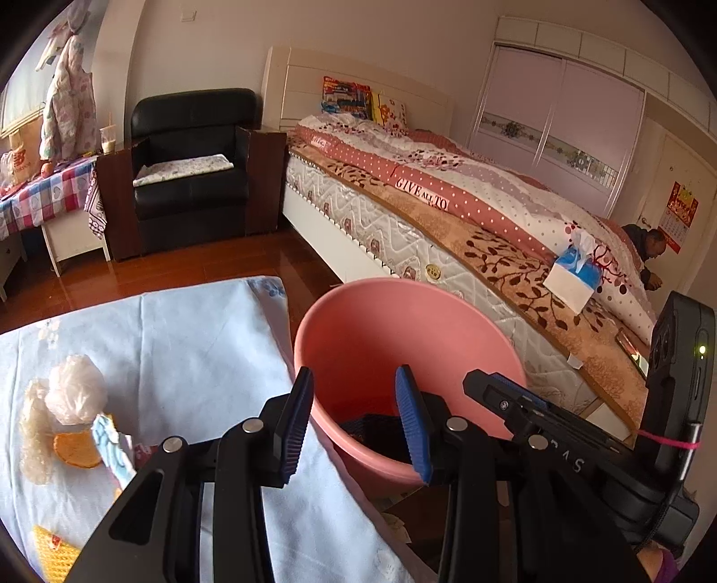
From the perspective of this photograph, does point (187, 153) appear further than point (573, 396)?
Yes

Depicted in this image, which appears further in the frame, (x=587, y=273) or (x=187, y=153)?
(x=187, y=153)

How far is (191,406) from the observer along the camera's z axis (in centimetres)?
18.8

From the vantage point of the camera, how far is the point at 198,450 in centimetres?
6.9

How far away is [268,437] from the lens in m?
0.076

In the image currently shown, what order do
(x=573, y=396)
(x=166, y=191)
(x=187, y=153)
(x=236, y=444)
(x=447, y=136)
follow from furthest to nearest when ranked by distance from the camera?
(x=447, y=136) > (x=187, y=153) > (x=166, y=191) > (x=573, y=396) > (x=236, y=444)

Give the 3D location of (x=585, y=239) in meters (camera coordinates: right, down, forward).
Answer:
(0.450, -0.128, 0.395)

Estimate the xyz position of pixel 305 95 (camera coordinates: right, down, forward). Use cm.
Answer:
(-34.0, -138.0, 142.1)

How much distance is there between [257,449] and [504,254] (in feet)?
1.940

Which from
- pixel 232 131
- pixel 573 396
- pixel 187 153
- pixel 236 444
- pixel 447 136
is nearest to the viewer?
pixel 236 444

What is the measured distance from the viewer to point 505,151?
228.7 cm

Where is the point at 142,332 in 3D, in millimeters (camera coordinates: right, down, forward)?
(-221, 29, 221)

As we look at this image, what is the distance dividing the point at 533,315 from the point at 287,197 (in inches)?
47.88

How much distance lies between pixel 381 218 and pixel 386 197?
0.064 metres

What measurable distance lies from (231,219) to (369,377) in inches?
45.41

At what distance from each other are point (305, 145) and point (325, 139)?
14.7cm

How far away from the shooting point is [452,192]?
61.2 cm

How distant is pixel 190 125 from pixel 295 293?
122.2 centimetres

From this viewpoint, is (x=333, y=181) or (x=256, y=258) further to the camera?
(x=256, y=258)

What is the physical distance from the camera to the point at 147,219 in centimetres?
93.1

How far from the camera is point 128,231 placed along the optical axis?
35.84 inches

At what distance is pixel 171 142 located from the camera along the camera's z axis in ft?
3.578

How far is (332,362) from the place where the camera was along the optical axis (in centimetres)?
29.8
